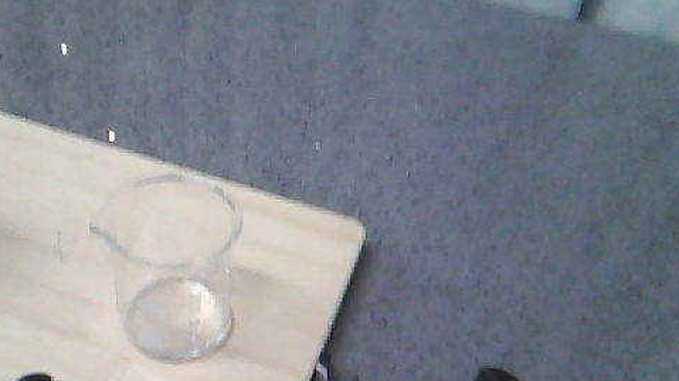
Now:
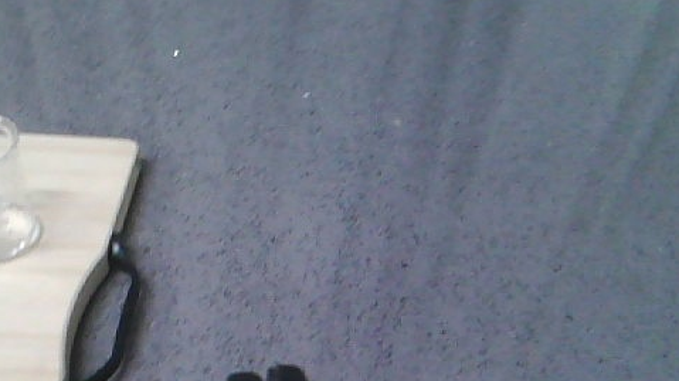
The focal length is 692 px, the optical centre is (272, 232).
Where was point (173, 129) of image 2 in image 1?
[404, 209]
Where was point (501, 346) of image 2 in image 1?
out of view
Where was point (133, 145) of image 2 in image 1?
[361, 228]
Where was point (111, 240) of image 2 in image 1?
[316, 364]
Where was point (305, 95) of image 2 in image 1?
[580, 200]
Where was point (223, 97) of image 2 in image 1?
[470, 178]
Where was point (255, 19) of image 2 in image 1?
[516, 83]
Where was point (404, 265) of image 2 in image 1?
out of view
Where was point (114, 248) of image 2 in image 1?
[320, 376]
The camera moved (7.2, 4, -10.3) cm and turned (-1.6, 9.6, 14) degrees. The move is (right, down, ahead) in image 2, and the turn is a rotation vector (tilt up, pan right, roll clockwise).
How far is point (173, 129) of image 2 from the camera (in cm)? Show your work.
Same point in image 1: (404, 209)
Lens distortion: small
Without the rotation = (404, 209) rotated by (1.6, -9.6, -14) degrees = (276, 173)
Parallax in x = 276 − 173 = 103 px
Pixels from centre = 276 − 272 = 4 px
Depth = (focal length × move right − pixels from centre × move ahead) ÷ parallax = (692 × 7.2 − 4 × (-10.3)) ÷ 103 = (4982.4 − (-41.2)) ÷ 103 = 5023.6 ÷ 103 = 48.8 cm
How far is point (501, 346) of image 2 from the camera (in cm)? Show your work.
Same point in image 1: out of view, so can't triangulate
Depth by eye ≈ 35.6 cm
